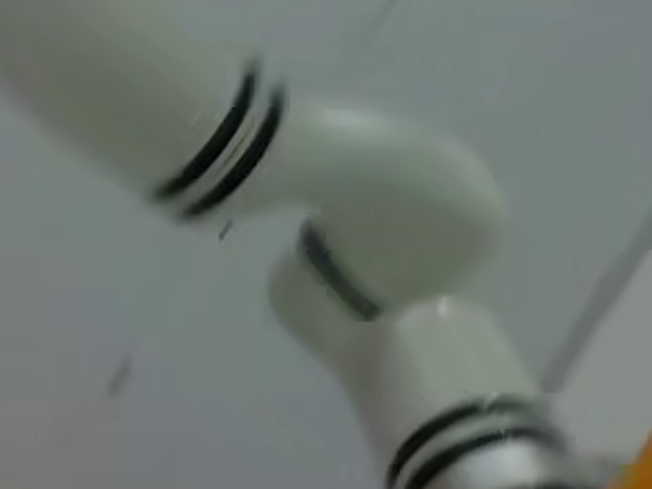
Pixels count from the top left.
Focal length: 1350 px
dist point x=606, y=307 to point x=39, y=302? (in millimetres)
525 mm or so.

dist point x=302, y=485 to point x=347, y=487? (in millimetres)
41 mm or so.

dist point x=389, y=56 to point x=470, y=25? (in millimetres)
88 mm or so.

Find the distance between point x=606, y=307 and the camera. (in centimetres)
Point x=606, y=307 sits about 126.7 cm away.

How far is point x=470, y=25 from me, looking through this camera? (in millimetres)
Close to 1330 mm.

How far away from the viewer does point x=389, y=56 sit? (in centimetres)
I'd say 131.5 cm.

